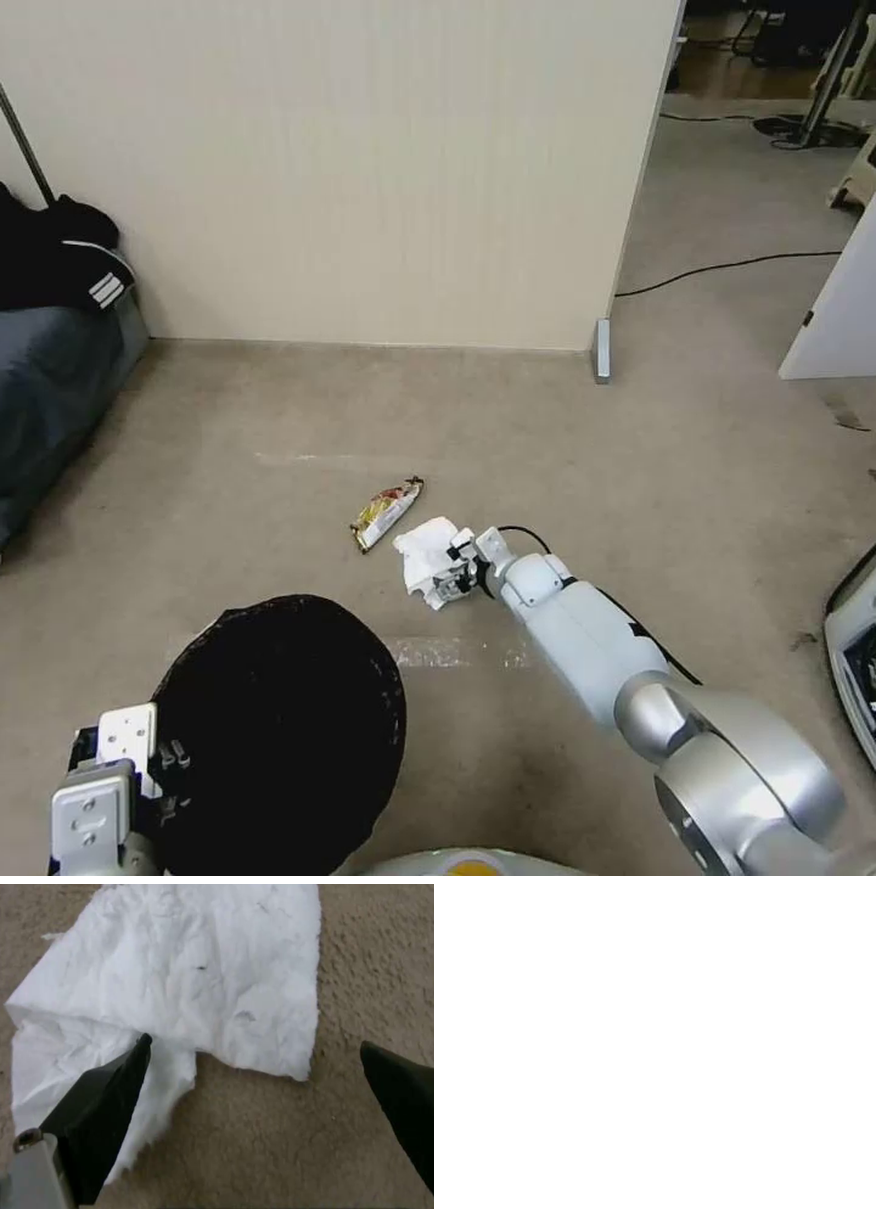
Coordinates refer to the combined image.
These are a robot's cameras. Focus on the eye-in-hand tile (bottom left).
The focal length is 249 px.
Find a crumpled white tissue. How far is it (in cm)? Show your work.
Pixel: (198, 972)
Edges: (17, 1029), (316, 1029)
Apparent span = 316 - 17 = 299 px
True span ≈ 13.5 cm
Distance from the camera = focal length * true span / apparent span = 249 * 13.5 / 299 = 11.2 cm
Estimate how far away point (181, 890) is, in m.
0.126
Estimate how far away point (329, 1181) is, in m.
0.113
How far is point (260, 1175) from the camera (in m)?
0.111
